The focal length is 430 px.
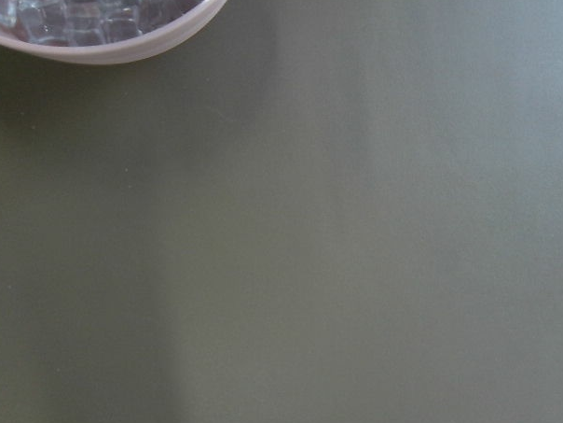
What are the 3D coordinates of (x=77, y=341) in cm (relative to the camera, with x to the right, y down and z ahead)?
(-13.9, 8.8, 29.6)

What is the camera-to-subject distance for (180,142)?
0.301 m

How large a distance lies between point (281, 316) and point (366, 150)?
0.134m

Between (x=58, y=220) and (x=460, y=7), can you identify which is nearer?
(x=58, y=220)

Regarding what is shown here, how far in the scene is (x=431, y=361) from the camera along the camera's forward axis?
319 millimetres

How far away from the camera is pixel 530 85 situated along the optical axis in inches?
12.76

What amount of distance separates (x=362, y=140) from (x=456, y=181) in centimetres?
7.8

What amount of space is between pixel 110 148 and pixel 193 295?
0.116 meters

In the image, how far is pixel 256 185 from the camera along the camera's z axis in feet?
1.004

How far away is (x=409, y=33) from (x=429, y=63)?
0.027 metres

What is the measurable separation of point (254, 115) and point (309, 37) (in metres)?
0.069

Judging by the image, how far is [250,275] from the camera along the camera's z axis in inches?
12.06

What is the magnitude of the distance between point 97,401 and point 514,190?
1.106 feet

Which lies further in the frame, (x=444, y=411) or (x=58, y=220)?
(x=444, y=411)

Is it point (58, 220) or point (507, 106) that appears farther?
point (507, 106)

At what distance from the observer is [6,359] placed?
0.955 ft

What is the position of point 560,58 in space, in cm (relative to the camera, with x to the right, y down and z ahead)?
(21.4, -11.7, 32.6)

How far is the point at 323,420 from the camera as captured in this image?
31.2cm

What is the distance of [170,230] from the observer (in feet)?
0.986

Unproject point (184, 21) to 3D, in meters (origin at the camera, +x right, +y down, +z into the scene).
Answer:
(-0.047, -0.091, 0.207)

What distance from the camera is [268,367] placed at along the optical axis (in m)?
0.308
